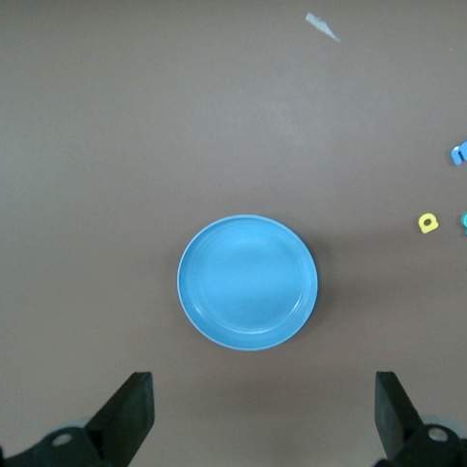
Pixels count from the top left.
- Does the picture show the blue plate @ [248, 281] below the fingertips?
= no
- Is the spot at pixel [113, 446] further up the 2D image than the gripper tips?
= no
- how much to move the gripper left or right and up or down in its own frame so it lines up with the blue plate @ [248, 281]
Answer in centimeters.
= left 4.9 / down 3.5
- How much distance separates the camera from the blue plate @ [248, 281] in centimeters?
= 54.6
